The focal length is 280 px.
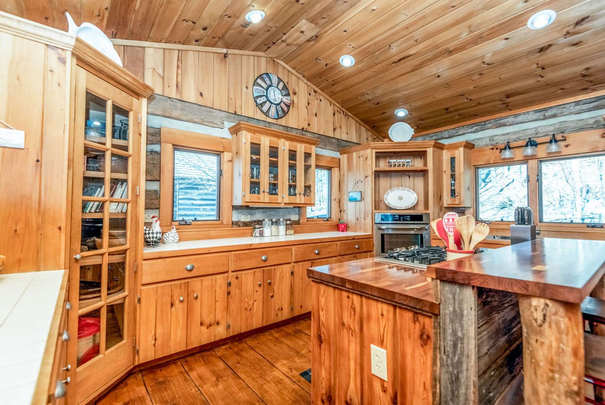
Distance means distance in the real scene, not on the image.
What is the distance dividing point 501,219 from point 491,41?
7.64 feet

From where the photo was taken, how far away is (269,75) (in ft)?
11.6

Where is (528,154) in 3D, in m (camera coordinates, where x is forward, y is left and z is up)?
(3.45, -2.76, 0.58)

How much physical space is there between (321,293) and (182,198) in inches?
79.6

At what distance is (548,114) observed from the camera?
344 centimetres

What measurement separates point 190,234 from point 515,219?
8.82 ft

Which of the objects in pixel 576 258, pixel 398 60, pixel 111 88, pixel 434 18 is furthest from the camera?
pixel 398 60

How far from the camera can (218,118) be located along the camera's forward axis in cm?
309

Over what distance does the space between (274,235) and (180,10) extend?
2345 millimetres

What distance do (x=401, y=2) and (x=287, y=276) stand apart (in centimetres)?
279

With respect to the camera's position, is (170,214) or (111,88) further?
(170,214)

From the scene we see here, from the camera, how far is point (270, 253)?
9.16 ft

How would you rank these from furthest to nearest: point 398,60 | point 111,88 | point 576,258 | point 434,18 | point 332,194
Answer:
point 332,194, point 398,60, point 434,18, point 111,88, point 576,258

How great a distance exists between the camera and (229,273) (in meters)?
2.49

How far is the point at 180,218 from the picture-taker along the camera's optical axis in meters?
2.85

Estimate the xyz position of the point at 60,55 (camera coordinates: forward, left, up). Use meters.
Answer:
(1.49, 1.28, 0.77)

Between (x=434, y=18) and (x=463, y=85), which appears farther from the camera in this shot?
(x=463, y=85)

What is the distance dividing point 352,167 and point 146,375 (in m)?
3.34

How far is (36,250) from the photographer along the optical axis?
1.39 m

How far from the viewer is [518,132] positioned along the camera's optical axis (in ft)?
12.1

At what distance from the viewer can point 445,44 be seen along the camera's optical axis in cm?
288

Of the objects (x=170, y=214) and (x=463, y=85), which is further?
(x=463, y=85)

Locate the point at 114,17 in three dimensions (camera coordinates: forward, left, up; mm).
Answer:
(2213, 1474, 1444)
